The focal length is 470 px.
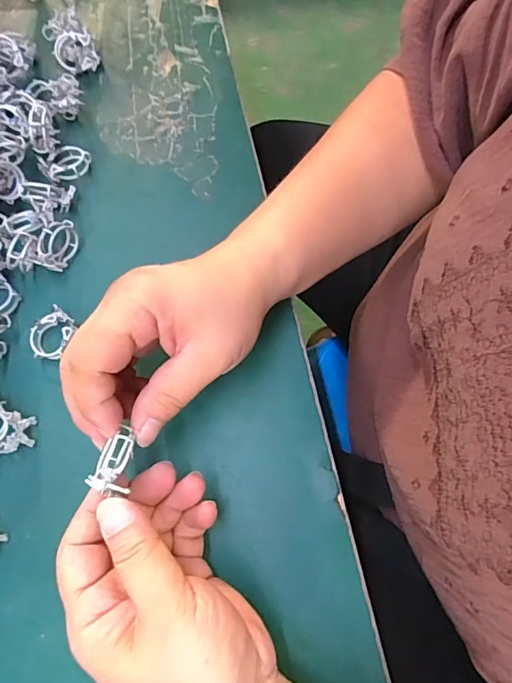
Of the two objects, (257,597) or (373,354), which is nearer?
(257,597)

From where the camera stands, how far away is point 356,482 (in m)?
0.376

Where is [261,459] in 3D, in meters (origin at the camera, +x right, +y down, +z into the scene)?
(0.003, 0.069, 0.273)

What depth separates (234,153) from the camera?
1.075 feet

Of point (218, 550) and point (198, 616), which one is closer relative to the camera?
point (198, 616)

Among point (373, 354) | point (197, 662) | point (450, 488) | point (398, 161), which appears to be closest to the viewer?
point (197, 662)

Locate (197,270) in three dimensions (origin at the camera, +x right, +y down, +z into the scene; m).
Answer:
(-0.028, -0.034, 0.224)

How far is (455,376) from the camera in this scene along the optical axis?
0.219 meters

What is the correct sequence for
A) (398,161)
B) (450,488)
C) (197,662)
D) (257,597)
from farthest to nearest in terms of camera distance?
(398,161), (257,597), (450,488), (197,662)

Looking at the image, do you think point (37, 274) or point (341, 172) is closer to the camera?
point (341, 172)

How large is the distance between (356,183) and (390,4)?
1.387 meters

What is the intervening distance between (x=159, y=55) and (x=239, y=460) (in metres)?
0.300

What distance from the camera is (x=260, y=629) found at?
216 millimetres

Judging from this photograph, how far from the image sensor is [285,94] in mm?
1245

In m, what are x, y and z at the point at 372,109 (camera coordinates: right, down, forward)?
(0.071, -0.143, 0.287)

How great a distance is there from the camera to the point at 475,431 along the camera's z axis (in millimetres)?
206

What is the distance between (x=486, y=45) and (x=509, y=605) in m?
0.262

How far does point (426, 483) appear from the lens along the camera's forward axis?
241 mm

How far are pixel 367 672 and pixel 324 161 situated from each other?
0.280 meters

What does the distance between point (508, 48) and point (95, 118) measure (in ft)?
0.861

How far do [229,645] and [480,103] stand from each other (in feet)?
0.918

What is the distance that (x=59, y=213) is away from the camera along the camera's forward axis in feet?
1.030

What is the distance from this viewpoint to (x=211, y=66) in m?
0.347
